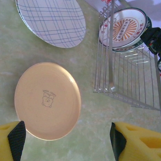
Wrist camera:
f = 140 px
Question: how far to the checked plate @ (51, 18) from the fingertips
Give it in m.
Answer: Approx. 0.416 m.

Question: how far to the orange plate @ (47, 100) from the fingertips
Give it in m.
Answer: Approx. 0.294 m.

